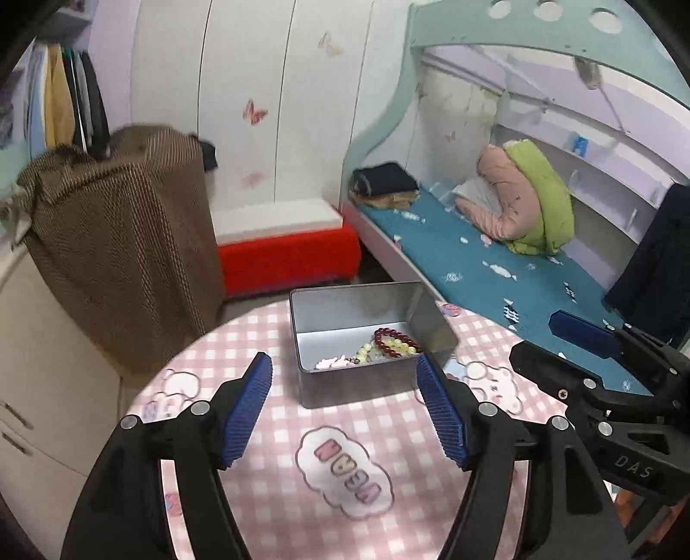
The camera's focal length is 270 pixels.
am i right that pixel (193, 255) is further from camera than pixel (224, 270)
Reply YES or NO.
NO
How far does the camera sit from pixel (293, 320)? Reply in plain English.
I'd estimate 22.9 centimetres.
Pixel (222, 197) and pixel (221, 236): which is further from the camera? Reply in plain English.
Farther: pixel (222, 197)
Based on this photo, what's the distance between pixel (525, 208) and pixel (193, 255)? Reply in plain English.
144.9 centimetres
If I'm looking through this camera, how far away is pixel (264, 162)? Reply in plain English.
123.2 centimetres or so.
